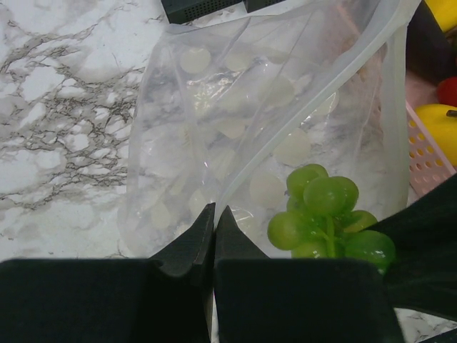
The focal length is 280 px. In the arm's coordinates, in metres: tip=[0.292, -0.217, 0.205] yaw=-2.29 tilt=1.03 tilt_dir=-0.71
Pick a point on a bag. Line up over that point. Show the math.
Bag: at (250, 99)
Going straight down, the gripper lands at: (227, 215)
Offset right in the picture: about 0.028 m
Offset up in the picture: about 0.133 m
Picture right, in the arm's axes = (cos(yaw), sin(yaw)) = (cos(-2.29), sin(-2.29)) = (-0.659, -0.752)
Picture up, in the arm's axes = (-sin(yaw), cos(yaw)) = (0.752, -0.659)
Move = offset right * picture right + offset up * picture up = 0.028 * (-0.659, -0.752) + 0.133 * (0.752, -0.659) = (0.082, -0.109) m
Goal = tip + move = (0.292, -0.217) + (0.082, -0.109) = (0.374, -0.326) m
Distance to move = sqrt(0.082^2 + (-0.109)^2) = 0.136 m
Lined up before moving (within 0.02 m)? 0.136 >= 0.02, so no
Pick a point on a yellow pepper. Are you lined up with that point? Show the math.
Yellow pepper: at (437, 118)
Going straight down, the gripper lands at: (227, 215)
Offset right in the picture: about 0.212 m
Offset up in the picture: about 0.092 m
Picture right, in the arm's axes = (cos(yaw), sin(yaw)) = (cos(-2.29), sin(-2.29)) = (-0.659, -0.752)
Picture up, in the arm's axes = (-sin(yaw), cos(yaw)) = (0.752, -0.659)
Move = offset right * picture right + offset up * picture up = 0.212 * (-0.659, -0.752) + 0.092 * (0.752, -0.659) = (-0.071, -0.220) m
Goal = tip + move = (0.292, -0.217) + (-0.071, -0.220) = (0.221, -0.437) m
Distance to move = sqrt((-0.071)^2 + (-0.220)^2) = 0.231 m
Lined up (within 0.02 m)? 0.231 >= 0.02, so no
